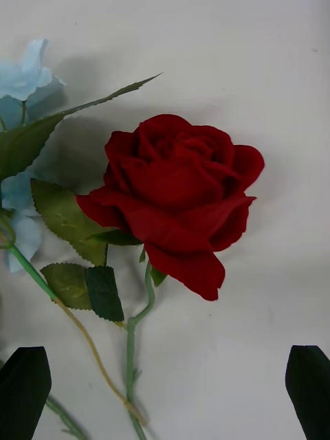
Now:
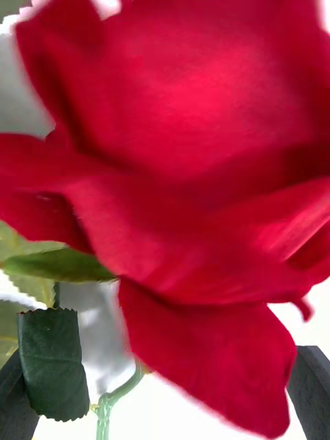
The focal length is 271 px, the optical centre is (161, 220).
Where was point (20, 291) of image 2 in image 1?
[82, 258]
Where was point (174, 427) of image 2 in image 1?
[174, 339]
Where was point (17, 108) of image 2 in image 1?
[80, 157]
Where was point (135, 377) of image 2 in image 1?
[149, 308]
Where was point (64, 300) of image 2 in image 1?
[107, 262]
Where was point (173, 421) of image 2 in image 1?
[173, 335]
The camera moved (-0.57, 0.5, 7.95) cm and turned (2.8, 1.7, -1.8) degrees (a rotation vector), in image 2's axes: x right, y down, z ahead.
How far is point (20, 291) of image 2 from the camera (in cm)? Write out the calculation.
Match in image 1: (82, 258)
Lens distortion: small
Corrected for the turn = (82, 258) rotated by (-2.8, -1.7, 1.8) degrees = (71, 269)
Parallax in x = 71 - 20 = 51 px
Pixels from centre = 71 - 161 = -90 px
Depth = (focal length * move right - pixels from centre * move ahead) / parallax = (271 * (-0.57) - (-90) * 7.95) / 51 = (-154.47 - (-715.5)) / 51 = 561.03 / 51 = 11.0 cm
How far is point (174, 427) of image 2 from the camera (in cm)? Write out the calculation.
Match in image 1: (174, 339)
Lens distortion: small
Corrected for the turn = (174, 339) rotated by (-2.8, -1.7, 1.8) degrees = (162, 355)
Parallax in y = 355 - 427 = -72 px
Pixels from centre = 355 - 220 = 135 px
Depth = (focal length * move down - pixels from centre * move ahead) / parallax = (271 * 0.5 - 135 * 7.95) / (-72) = (135.5 - 1073.25) / (-72) = -937.75 / (-72) = 13.0 cm
